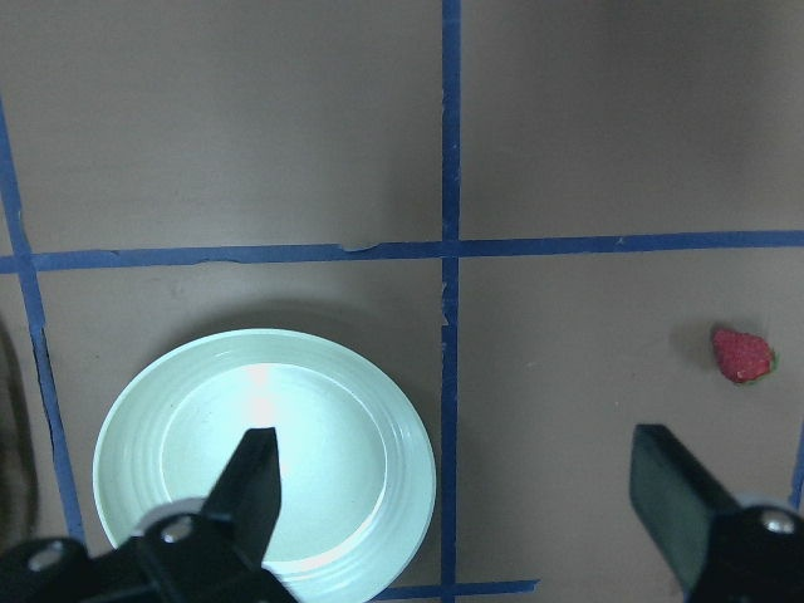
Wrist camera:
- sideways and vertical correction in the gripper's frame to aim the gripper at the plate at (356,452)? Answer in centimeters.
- It's 5.0cm to the left and 9.5cm down.
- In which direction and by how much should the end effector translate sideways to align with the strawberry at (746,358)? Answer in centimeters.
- Close to 18.0cm to the right.
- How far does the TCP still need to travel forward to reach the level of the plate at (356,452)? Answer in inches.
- It's 7.3in.
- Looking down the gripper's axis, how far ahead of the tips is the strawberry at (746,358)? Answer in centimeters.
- About 18.3cm along the axis.
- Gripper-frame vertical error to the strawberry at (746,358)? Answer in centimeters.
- You'd move 3.3cm down.
